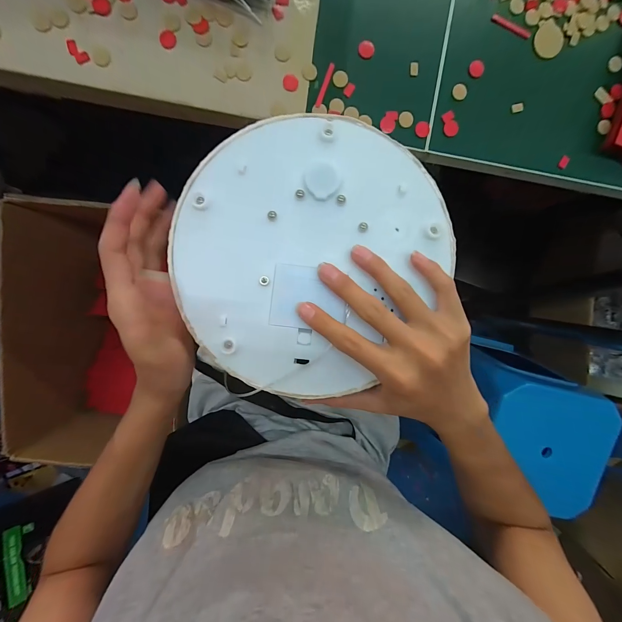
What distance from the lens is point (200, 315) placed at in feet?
0.673

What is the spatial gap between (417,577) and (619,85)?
1.541 feet

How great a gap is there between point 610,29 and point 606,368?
0.790m

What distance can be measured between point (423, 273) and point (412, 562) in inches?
8.27

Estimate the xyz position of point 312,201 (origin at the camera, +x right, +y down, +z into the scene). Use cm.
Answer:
(0.1, -8.4, 21.3)

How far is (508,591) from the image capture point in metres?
0.188

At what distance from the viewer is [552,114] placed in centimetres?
26.8

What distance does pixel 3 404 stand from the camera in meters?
0.558

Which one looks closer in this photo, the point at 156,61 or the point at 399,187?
the point at 399,187

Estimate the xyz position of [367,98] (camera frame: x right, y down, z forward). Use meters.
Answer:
(0.052, -0.196, 0.256)

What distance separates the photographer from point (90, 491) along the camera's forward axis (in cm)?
25.1

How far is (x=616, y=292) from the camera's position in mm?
811

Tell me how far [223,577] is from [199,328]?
15.9 cm

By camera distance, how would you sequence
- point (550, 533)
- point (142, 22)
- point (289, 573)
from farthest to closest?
point (550, 533) > point (142, 22) > point (289, 573)

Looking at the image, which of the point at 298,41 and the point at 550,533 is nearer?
the point at 298,41

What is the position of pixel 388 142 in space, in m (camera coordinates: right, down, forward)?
(0.060, -0.130, 0.214)

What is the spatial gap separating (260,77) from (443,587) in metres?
0.419

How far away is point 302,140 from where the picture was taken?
8.32 inches

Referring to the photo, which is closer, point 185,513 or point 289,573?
point 289,573

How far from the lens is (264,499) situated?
0.832 feet

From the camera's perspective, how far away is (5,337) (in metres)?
0.542

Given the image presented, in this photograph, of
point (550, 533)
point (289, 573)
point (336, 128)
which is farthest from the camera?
point (550, 533)
